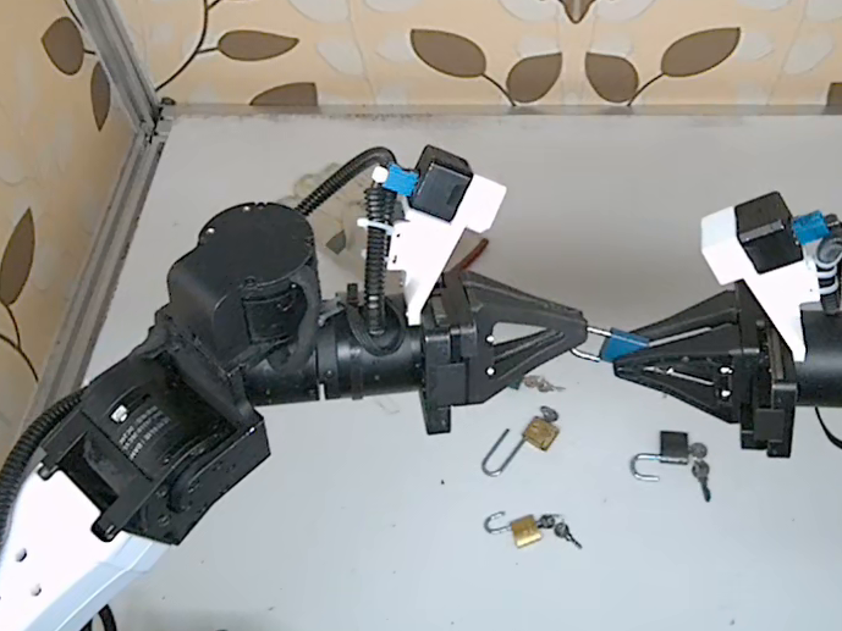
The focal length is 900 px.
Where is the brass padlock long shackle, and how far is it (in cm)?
(541, 430), 93.3 cm
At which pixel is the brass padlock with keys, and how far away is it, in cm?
(524, 530), 86.2 cm
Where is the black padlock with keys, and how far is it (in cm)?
(673, 446), 91.5 cm
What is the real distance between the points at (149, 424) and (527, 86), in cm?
87.1
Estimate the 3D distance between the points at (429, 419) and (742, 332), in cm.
18.2
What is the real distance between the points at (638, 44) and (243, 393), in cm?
84.2
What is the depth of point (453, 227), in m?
0.485
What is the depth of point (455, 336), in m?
0.472
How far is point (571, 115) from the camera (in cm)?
125.1
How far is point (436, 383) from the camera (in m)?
0.475
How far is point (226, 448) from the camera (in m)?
0.444
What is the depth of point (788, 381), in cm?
47.9
